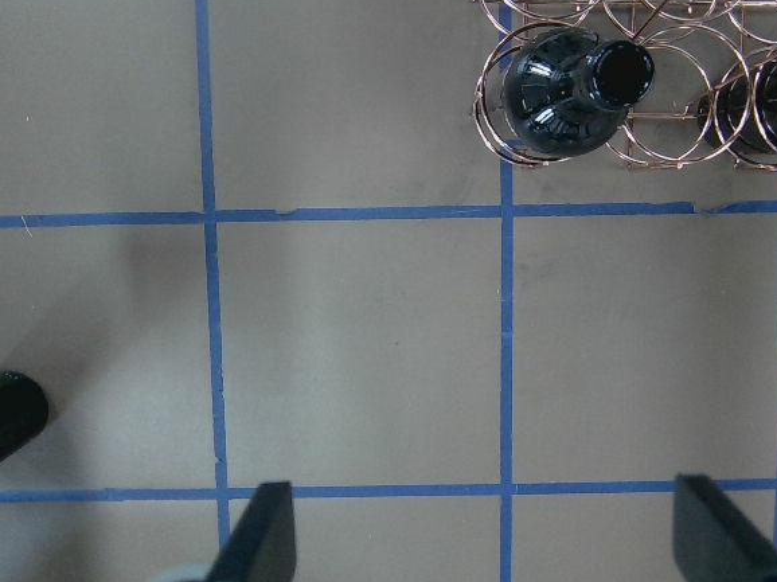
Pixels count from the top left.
### How far into the scene is the bottle located at (566, 117), counting from the camera in m? Reply in plain English.
About 0.333m from the camera.

### Estimate the sideways and vertical offset of the bottle located at (566, 117) from the gripper's line of sight. Use m. Reply in plain English.
Jog 0.059m right and 0.115m up.

